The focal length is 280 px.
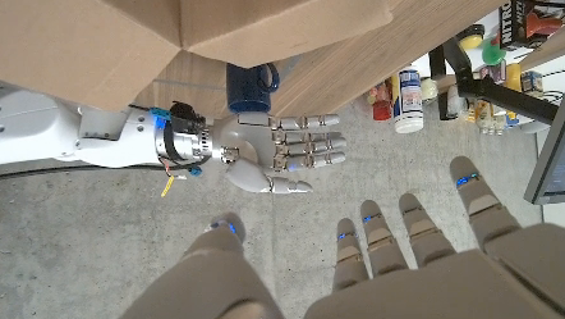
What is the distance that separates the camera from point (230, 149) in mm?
439

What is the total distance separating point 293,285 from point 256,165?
0.687 meters

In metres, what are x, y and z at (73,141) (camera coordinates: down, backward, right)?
(-0.016, -0.412, -0.260)

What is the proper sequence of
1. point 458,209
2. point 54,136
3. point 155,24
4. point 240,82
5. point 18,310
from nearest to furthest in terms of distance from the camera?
point 155,24, point 54,136, point 240,82, point 18,310, point 458,209

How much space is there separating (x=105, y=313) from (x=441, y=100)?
1481 millimetres

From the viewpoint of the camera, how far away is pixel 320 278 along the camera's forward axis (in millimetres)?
1017

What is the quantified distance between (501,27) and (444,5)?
0.362 meters

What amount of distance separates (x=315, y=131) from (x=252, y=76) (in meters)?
0.172

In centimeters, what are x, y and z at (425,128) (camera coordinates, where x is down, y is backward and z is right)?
(-14.3, -136.8, 72.5)

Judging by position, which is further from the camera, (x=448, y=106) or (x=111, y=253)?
(x=448, y=106)

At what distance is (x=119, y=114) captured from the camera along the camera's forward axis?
1.392ft

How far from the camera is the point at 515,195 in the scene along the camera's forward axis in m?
1.594

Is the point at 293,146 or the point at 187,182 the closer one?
the point at 293,146

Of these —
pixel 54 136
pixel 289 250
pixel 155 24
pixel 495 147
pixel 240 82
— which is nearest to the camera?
pixel 155 24

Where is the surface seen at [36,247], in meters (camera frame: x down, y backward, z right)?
(0.209, -0.787, -0.600)

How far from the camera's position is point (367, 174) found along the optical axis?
3.893 ft

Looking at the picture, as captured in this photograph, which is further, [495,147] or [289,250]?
[495,147]

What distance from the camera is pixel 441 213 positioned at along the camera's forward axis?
1.319 meters

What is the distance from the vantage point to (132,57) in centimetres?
31.3

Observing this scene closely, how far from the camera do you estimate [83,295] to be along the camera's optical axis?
79.3 centimetres

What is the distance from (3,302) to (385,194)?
121.8 centimetres

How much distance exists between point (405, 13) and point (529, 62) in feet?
3.064

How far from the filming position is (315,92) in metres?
0.804
